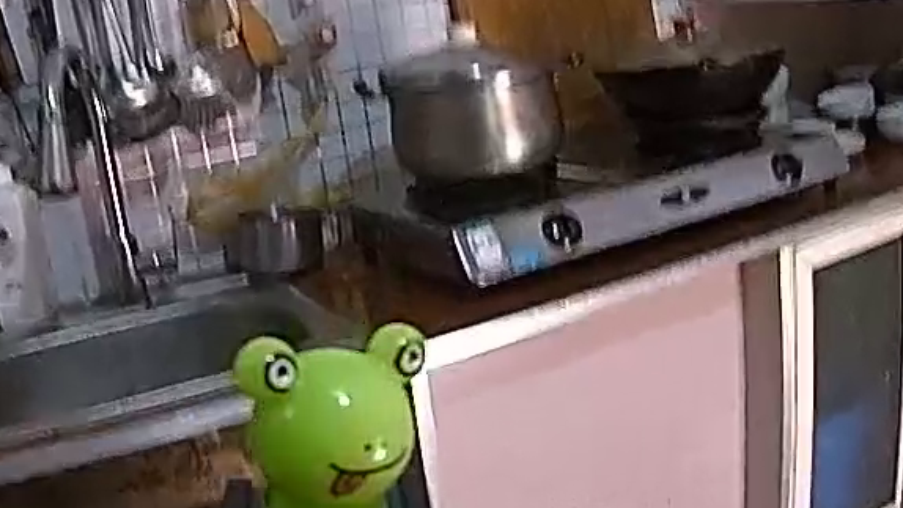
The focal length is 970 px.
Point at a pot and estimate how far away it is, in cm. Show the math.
Position in the image: (475, 115)
Edges: (390, 118), (554, 88)
Size in pixels = sqrt((554 - 390)^2 + (118 - 88)^2) = 167 px
Real size: about 22.6 cm
Distance = focal length * real size / size in pixels = 970 * 22.6 / 167 = 131.3 cm
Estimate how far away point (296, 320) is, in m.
1.214
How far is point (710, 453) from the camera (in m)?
1.338
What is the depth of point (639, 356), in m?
1.244
